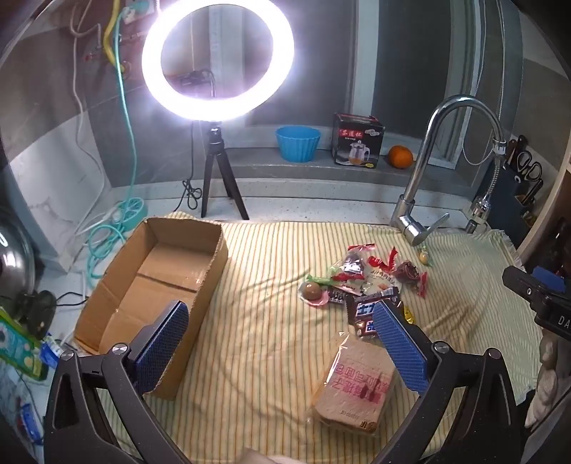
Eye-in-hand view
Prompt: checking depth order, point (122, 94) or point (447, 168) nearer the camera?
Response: point (122, 94)

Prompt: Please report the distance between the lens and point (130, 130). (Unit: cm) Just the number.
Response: 32.3

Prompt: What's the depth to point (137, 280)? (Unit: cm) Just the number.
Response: 31.5

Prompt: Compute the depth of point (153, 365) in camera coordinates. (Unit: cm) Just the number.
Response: 6.6

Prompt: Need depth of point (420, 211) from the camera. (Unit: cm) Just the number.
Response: 52.2

